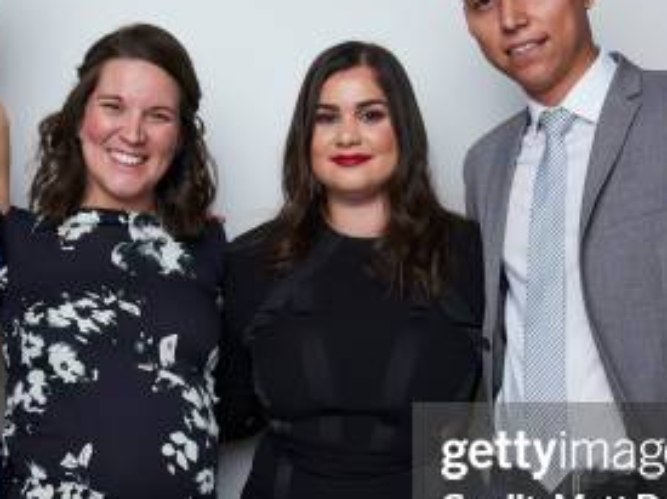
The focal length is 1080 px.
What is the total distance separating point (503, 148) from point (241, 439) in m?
0.80

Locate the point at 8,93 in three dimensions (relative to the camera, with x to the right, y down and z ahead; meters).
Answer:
(-0.73, -0.35, 2.42)

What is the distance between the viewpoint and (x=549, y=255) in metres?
1.87

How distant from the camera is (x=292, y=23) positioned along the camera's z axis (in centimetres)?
249

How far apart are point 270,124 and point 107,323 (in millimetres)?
748

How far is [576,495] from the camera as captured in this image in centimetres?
182

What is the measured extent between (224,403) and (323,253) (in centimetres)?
37

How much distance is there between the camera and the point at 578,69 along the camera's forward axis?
1.96m

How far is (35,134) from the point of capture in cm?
243

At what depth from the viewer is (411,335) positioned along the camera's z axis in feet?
6.39

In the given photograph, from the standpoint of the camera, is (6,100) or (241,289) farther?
(6,100)

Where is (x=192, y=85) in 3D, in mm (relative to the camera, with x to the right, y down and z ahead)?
(-270, -312, 2084)

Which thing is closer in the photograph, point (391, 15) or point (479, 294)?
point (479, 294)

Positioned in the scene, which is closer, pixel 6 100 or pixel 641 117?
pixel 641 117

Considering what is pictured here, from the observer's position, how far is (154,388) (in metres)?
1.90

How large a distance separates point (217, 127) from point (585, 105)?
34.9 inches

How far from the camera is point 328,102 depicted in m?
2.05

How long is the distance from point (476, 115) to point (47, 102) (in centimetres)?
97

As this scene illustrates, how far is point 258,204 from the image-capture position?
8.13ft

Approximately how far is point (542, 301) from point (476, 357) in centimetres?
20

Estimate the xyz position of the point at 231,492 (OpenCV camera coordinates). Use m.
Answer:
(-0.23, 0.56, 2.45)
